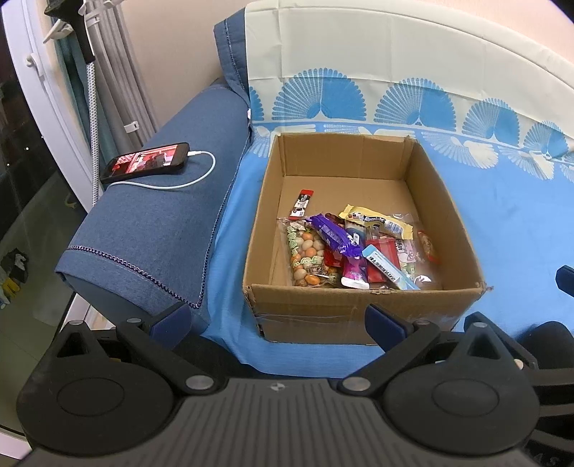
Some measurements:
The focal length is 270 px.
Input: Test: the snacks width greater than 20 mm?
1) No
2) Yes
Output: 2
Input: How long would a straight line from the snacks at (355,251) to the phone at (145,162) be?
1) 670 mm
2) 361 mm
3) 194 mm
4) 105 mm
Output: 2
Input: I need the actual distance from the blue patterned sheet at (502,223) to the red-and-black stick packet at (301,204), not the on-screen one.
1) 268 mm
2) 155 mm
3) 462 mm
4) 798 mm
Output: 3
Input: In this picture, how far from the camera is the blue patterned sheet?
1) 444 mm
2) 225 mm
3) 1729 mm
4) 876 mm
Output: 1
